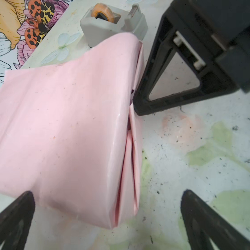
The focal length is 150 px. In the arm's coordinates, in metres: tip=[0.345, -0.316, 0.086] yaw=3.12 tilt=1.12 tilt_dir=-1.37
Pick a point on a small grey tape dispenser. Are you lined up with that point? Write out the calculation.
Small grey tape dispenser: pixel (113, 23)
Going straight down, the gripper lands at: (107, 201)
Offset right in the image ≈ -0.001 m
Offset up in the image ≈ 0.256 m
Image right, in the arm's axes = (cos(yaw), sin(yaw)) = (cos(3.12), sin(3.12)) = (-1.000, 0.022)
Image up, in the arm's axes = (-sin(yaw), cos(yaw)) = (-0.022, -1.000)
Move = offset right × image right + offset up × image up = -0.001 × (-1.000, 0.022) + 0.256 × (-0.022, -1.000) = (-0.005, -0.256) m
New position = tip + move = (0.345, -0.316) + (-0.005, -0.256) = (0.340, -0.572) m
Distance to move = √((-0.005)² + (-0.256)²) = 0.256 m
Lined up (within 0.02 m)? 0.256 ≥ 0.02, so no
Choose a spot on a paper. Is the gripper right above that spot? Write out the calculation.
Paper: pixel (61, 124)
Going straight down, the gripper lands at: (107, 201)
Offset right in the image ≈ -0.044 m
Offset up in the image ≈ 0.061 m
Image right, in the arm's axes = (cos(yaw), sin(yaw)) = (cos(3.12), sin(3.12)) = (-1.000, 0.022)
Image up, in the arm's axes = (-sin(yaw), cos(yaw)) = (-0.022, -1.000)
Move = offset right × image right + offset up × image up = -0.044 × (-1.000, 0.022) + 0.061 × (-0.022, -1.000) = (0.043, -0.062) m
New position = tip + move = (0.345, -0.316) + (0.043, -0.062) = (0.388, -0.378) m
Distance to move = √(0.043² + (-0.062)²) = 0.075 m
Lined up (within 0.02 m)? 0.075 ≥ 0.02, so no
